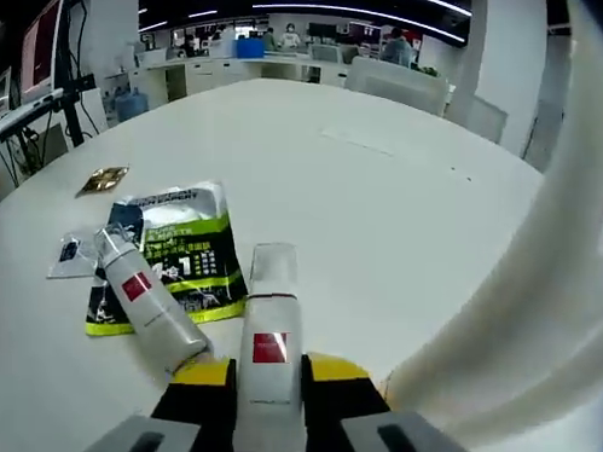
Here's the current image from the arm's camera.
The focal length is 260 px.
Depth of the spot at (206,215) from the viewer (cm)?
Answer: 20.7 cm
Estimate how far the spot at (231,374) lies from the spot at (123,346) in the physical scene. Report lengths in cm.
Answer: 8.7 cm
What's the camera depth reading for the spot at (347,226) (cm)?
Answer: 22.0 cm
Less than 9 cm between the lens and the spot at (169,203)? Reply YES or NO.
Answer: NO
